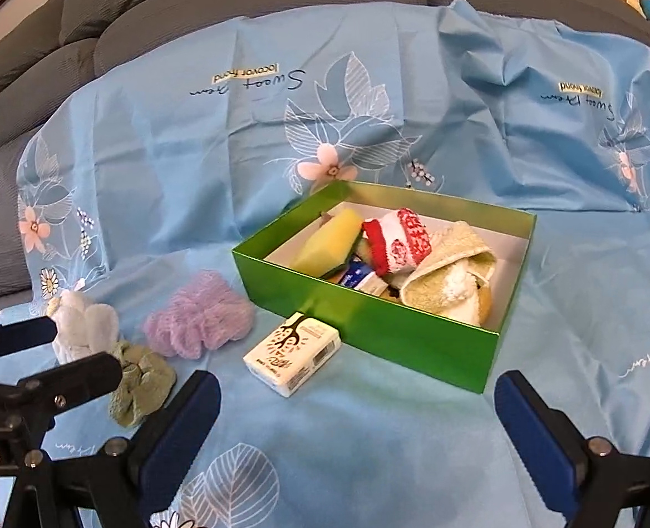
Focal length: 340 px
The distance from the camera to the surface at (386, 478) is 19.9cm.
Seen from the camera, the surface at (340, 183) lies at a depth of 46.7cm.
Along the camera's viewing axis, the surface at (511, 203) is 49.4cm out.
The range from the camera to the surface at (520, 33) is 41.0cm.
